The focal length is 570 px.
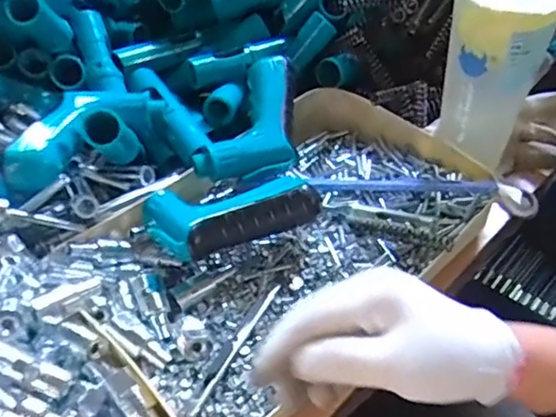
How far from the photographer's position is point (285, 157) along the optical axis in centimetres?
50.4

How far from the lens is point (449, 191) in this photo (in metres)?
0.483

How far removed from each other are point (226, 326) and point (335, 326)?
15.1cm

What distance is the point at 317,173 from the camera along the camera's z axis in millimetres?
555

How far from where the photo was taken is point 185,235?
1.392 feet

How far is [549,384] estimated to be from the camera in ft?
0.961

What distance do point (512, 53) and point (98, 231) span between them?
1.140ft

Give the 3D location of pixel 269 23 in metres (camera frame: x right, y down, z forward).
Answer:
(-0.007, -0.188, 0.619)

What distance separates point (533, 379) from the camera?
0.956 ft

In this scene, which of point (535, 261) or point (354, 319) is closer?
point (354, 319)

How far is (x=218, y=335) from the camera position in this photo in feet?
1.369

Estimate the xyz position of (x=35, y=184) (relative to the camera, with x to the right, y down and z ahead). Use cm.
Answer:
(-18.4, -1.6, 46.3)

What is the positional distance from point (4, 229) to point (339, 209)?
26.0cm

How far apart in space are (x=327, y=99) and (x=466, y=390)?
0.337 m

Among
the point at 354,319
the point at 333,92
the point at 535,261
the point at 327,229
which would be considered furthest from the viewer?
the point at 535,261

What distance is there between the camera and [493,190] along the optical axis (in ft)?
1.516

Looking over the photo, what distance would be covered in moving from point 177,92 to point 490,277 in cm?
45.9

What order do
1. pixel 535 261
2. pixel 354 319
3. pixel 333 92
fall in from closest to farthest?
pixel 354 319 < pixel 333 92 < pixel 535 261

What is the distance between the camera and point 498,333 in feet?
0.975

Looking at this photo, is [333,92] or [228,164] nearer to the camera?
[228,164]

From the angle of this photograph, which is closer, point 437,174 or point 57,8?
point 437,174

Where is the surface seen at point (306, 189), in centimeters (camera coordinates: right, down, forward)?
(2.2, -1.3, 43.7)

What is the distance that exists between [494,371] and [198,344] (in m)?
0.198
